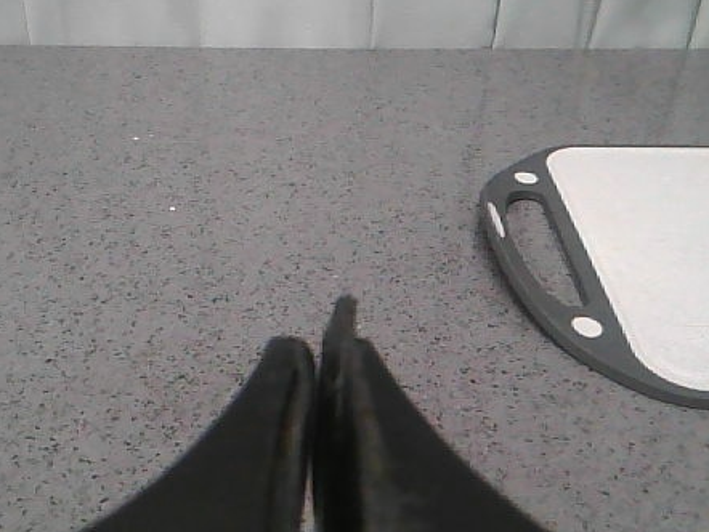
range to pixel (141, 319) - 16 in
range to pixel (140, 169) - 21 in
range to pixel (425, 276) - 18 in
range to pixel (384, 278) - 18 in
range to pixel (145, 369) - 15 in
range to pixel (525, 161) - 21 in
